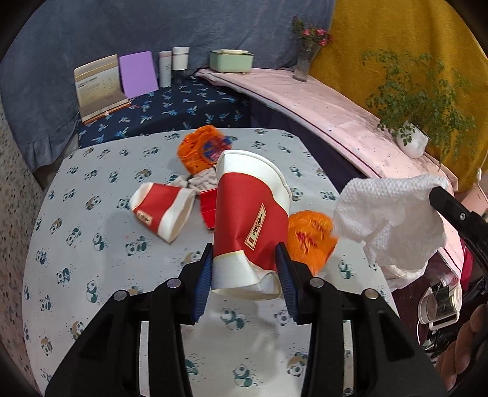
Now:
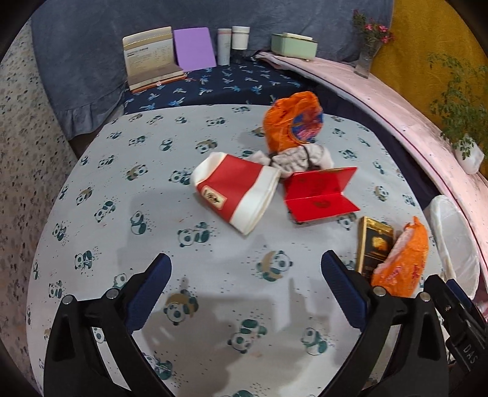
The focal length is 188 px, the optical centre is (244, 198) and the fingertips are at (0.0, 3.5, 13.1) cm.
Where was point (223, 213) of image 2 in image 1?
[152, 228]
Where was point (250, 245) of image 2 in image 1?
[175, 249]
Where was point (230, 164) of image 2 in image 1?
[156, 191]
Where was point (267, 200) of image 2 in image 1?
[185, 215]
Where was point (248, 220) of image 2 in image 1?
[168, 231]
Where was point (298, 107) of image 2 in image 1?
[200, 139]
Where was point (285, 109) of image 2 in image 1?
[192, 141]
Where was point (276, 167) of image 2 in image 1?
[191, 188]
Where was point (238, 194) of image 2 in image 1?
[160, 213]
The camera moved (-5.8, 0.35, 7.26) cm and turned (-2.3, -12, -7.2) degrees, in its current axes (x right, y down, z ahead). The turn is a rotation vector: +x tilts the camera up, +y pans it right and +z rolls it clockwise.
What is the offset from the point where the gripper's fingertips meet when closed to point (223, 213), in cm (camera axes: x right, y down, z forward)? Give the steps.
In image 1: (152, 228)
Lens distortion: too large to triangulate
Depth by eye ≈ 18.8 cm
Right of the camera = (x - centre x) × depth / focal length = (223 - 244) × 18.8 / 188 = -2.1 cm
Down from the camera = (y - centre y) × depth / focal length = (213 - 198) × 18.8 / 188 = 1.5 cm
Offset = (right, down, depth) - fingertips = (-2.1, 1.5, 18.8) - (0.0, 3.5, 13.1) = (-2.1, -2.0, 5.7) cm
Would closing now pinch that exact spot? no
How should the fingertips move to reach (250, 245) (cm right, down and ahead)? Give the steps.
In image 1: (175, 249)
Lens distortion: too large to triangulate
Depth by eye ≈ 19.1 cm
Right of the camera = (x - centre x) × depth / focal length = (250 - 244) × 19.1 / 188 = 0.6 cm
Down from the camera = (y - centre y) × depth / focal length = (245 - 198) × 19.1 / 188 = 4.8 cm
Offset = (right, down, depth) - fingertips = (0.6, 4.8, 19.1) - (0.0, 3.5, 13.1) = (0.6, 1.3, 6.0) cm
Would closing now pinch that exact spot? no
